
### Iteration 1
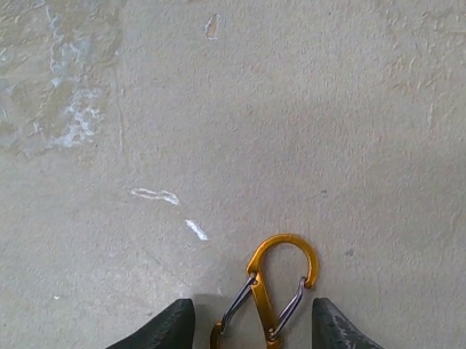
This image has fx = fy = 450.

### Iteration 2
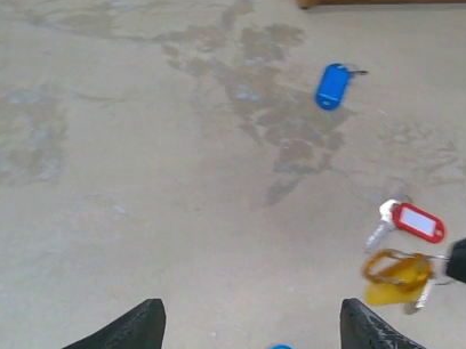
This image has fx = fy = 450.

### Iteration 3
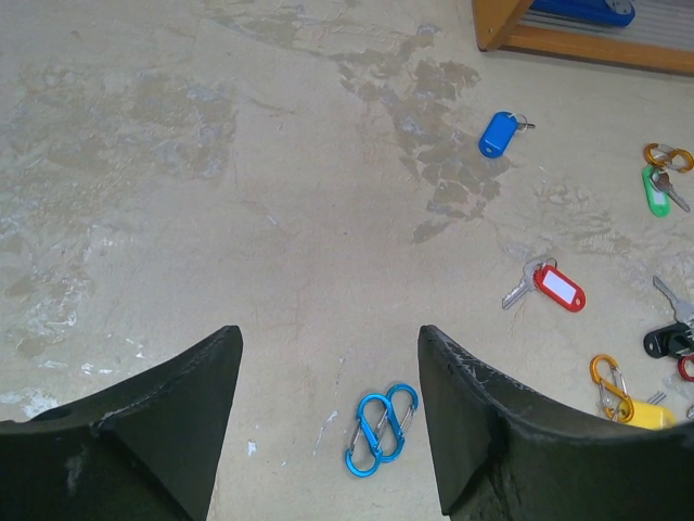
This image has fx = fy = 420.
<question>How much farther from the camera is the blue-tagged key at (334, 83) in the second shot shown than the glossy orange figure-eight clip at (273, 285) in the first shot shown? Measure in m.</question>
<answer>0.226 m.</answer>
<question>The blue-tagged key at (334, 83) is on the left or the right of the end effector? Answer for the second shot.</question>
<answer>Right.</answer>
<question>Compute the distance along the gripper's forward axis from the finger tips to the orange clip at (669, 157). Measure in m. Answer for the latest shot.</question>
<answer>0.256 m.</answer>
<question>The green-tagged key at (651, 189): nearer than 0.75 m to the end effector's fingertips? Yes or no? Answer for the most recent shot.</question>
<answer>Yes.</answer>
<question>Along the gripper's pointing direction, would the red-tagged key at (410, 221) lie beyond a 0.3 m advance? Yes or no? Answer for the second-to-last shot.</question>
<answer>No.</answer>
